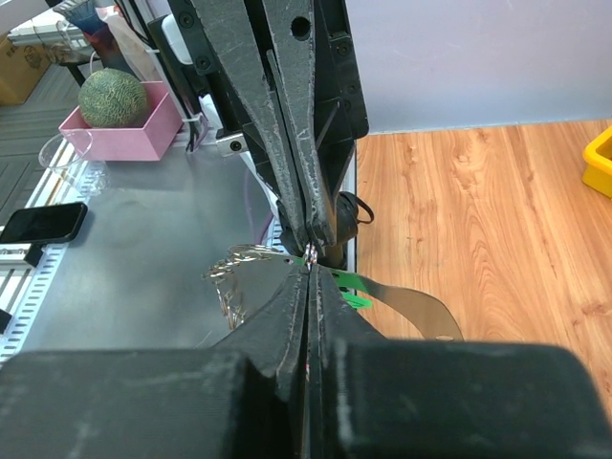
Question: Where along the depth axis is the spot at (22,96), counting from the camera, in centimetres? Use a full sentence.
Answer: The camera is separated from the spot at (22,96) by 248.8 cm.

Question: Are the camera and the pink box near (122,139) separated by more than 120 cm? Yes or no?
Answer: No.

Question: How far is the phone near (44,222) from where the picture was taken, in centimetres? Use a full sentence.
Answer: The distance between the lens and the phone near (44,222) is 69.2 cm.

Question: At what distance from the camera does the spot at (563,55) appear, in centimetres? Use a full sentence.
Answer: In this image, the depth of the spot at (563,55) is roughly 61.3 cm.

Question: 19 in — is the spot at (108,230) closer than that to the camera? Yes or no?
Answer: No.

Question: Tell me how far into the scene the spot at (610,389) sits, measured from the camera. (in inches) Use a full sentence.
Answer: In camera coordinates, the spot at (610,389) has a depth of 17.0 in.

